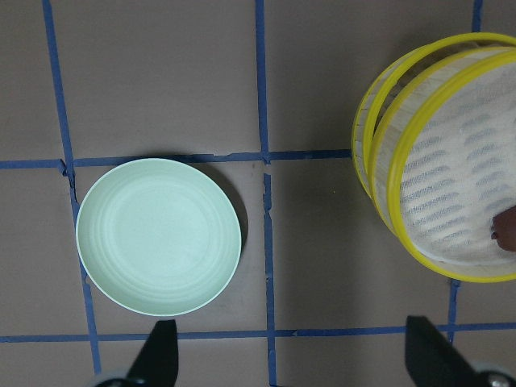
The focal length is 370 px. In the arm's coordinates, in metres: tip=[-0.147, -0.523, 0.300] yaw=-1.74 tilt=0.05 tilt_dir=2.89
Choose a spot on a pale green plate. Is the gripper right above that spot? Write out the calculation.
Pale green plate: at (158, 235)
Where the gripper would land: (272, 201)
Gap right in the image ~ -0.146 m
Gap up in the image ~ -0.042 m
Image right, in the arm's axes = (cos(yaw), sin(yaw)) = (cos(-1.74), sin(-1.74)) = (-0.168, -0.986)
Image up, in the arm's axes = (-sin(yaw), cos(yaw)) = (0.986, -0.168)
Move = gap right * image right + gap up * image up = -0.146 * (-0.168, -0.986) + (-0.042) * (0.986, -0.168) = (-0.017, 0.151) m
Goal = tip + move = (-0.147, -0.523) + (-0.017, 0.151) = (-0.164, -0.372) m
Distance to move = sqrt((-0.017)**2 + 0.151**2) = 0.152 m
Lined up (within 0.02 m)? 0.152 >= 0.02, so no
